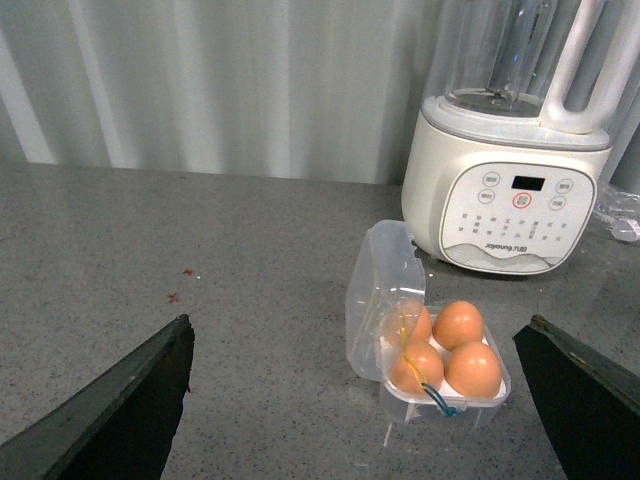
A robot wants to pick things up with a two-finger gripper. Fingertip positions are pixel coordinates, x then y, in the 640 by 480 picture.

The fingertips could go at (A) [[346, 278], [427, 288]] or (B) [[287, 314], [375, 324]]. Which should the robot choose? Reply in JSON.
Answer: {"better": "A", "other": "finger_hits_object"}

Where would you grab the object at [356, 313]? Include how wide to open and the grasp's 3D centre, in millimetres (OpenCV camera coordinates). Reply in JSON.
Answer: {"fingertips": [[345, 286], [426, 291]], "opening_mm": 59, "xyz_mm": [49, 31, 290]}

